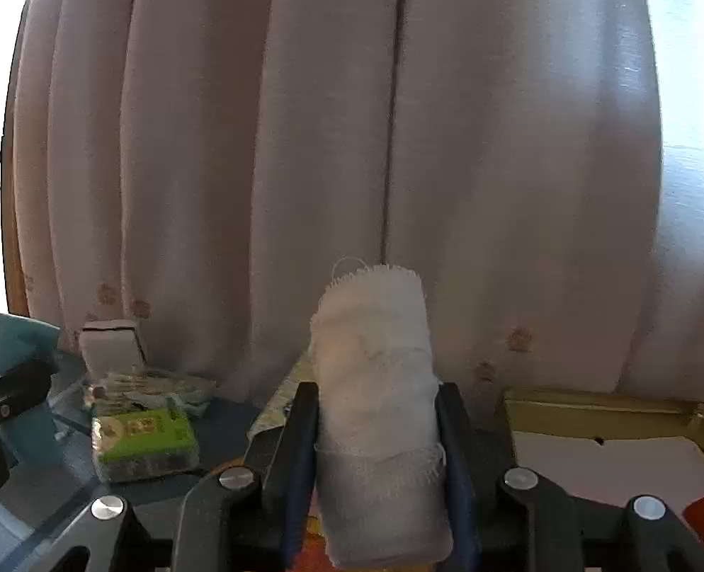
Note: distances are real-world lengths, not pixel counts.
The spot at pixel (134, 512) and the spot at pixel (298, 435) are 4.2 centimetres apart.
The camera sees the spot at pixel (298, 435) at a depth of 9.6 centimetres.
The depth at the spot at pixel (175, 170) is 29.3 centimetres.
The spot at pixel (134, 512) sits 7.3 centimetres from the camera.
A string stretched from the spot at pixel (175, 170) to the spot at pixel (71, 262) would measure 15.1 centimetres.
The spot at pixel (85, 56) and the spot at pixel (515, 9) differ in depth, and the closer of them is the spot at pixel (515, 9).
